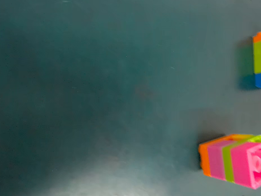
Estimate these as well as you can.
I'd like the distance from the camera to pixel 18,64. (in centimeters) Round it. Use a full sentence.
Pixel 18,64 is at a depth of 14 centimeters.
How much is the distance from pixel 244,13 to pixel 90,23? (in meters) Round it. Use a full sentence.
The 3D distance between pixel 244,13 and pixel 90,23 comes to 0.25 meters.
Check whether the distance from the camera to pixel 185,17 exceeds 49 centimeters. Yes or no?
no
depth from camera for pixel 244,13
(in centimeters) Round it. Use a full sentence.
The z-distance from the camera to pixel 244,13 is 28 centimeters.
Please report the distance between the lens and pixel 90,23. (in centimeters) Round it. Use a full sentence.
The range from the camera to pixel 90,23 is 16 centimeters.
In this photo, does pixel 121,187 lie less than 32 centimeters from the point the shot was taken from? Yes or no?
yes
